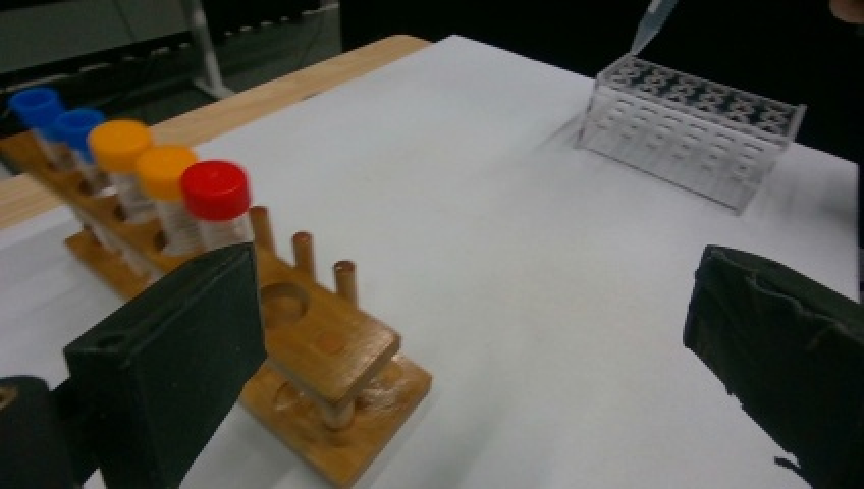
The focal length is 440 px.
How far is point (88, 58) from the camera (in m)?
1.732
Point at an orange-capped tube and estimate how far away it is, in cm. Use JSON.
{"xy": [164, 161], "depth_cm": 15.9}
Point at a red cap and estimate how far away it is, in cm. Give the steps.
Location: (214, 184)
Edges: (216, 161), (216, 219)
Apparent size = 219 - 161 = 58 px
Physical size: about 2.0 cm
Distance = focal length * physical size / apparent size = 440 * 2.0 / 58 = 15.2 cm
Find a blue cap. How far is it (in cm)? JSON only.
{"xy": [76, 121], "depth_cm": 18.6}
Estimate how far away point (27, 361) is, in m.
0.232
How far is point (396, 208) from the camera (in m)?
0.347
